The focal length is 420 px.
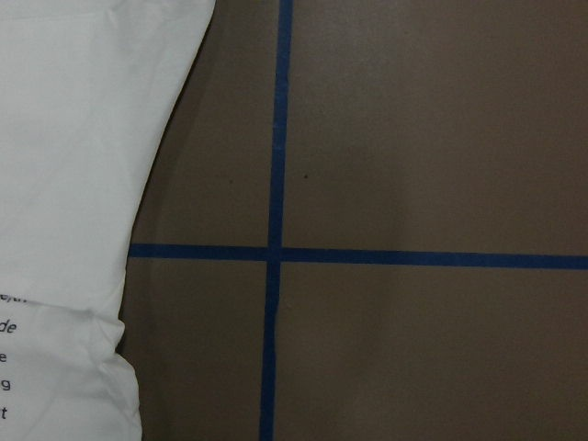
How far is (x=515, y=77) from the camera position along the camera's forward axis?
31.2 centimetres

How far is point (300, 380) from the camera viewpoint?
300 mm

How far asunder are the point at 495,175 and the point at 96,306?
29.7 cm

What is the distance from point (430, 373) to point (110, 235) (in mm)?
246

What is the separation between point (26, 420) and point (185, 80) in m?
0.267

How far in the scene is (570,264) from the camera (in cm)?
30.5

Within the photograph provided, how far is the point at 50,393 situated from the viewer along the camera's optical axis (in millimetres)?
299

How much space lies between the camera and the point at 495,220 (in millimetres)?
306

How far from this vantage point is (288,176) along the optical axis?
30.8cm

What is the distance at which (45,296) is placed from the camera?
30.1cm

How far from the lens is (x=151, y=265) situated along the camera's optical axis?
30.5 centimetres

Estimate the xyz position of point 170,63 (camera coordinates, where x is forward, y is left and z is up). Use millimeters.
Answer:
(309, 91, 113)

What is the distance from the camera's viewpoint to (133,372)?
0.984 ft

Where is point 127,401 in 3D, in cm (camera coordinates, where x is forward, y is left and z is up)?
(29.2, 11.6, -12.5)

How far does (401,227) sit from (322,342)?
100mm

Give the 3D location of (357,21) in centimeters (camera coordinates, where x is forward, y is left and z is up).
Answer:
(31.4, -4.6, 14.6)

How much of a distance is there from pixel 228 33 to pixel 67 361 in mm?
262

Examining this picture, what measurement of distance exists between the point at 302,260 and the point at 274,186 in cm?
5.7
